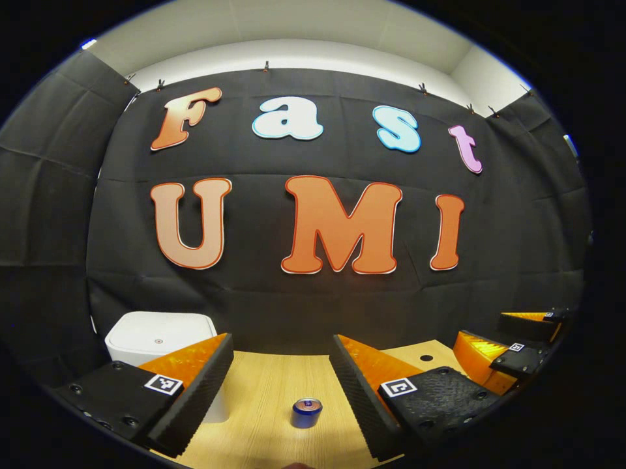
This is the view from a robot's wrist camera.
**Question:** Judge whether the surface at (439, 195) lies more than 200 cm away from the camera. Answer yes or no.
**Answer:** No

**Question:** Let me check the distance from the surface at (178, 259) to the surface at (439, 195). Use centimetres.
**Answer:** The vector from the surface at (178, 259) to the surface at (439, 195) has a length of 97.7 cm.

**Question:** How far away from the viewer does the surface at (126, 243) sit? Use centimetres.
**Answer:** The surface at (126, 243) lies at roughly 57.7 cm from the camera.

